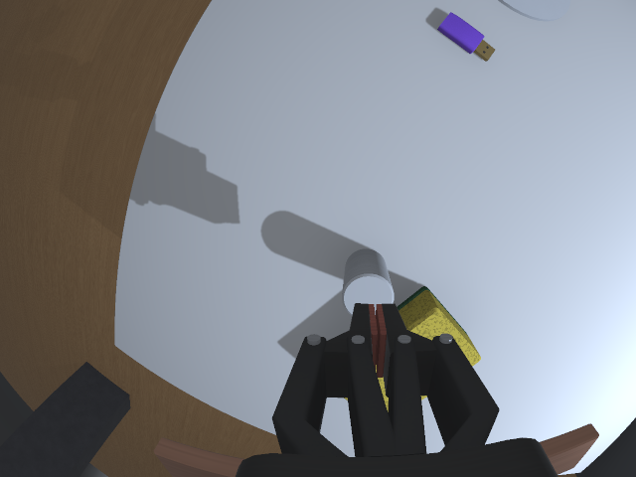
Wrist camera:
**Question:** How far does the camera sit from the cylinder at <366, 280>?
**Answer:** 15.3 centimeters

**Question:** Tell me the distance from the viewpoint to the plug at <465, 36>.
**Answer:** 14.4 centimeters

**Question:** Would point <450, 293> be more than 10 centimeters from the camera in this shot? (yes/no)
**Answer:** yes

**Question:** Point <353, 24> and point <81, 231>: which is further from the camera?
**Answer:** point <81, 231>

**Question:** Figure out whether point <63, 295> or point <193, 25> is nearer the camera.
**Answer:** point <193, 25>

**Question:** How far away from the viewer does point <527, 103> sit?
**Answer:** 15.6 centimeters

